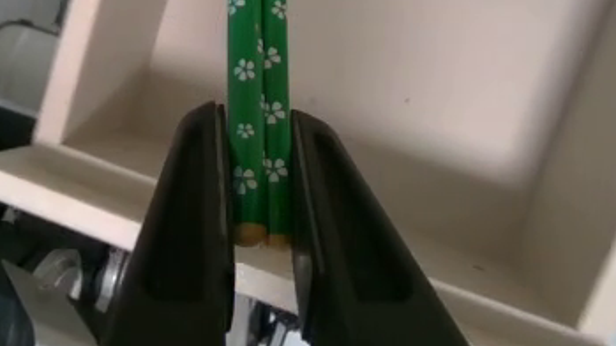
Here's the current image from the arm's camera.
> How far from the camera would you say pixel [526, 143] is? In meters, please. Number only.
0.483
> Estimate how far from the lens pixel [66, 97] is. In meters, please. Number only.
0.345
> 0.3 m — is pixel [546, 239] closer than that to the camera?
no
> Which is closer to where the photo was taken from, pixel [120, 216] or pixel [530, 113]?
pixel [120, 216]
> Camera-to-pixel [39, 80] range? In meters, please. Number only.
0.606
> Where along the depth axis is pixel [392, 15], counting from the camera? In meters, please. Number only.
0.467
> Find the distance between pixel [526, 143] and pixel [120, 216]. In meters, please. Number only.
0.329
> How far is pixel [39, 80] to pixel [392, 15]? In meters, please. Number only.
0.393
